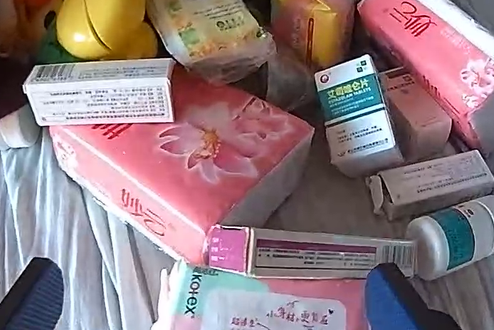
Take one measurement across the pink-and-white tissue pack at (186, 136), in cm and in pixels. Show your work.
Actual size: about 8.6 cm
Edge pixels: (127, 221), (223, 85)
Size in the image = sqrt((223 - 127)^2 + (221 - 85)^2) = 166 px
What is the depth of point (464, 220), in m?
0.196
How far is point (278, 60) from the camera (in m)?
0.251
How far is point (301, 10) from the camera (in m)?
0.262
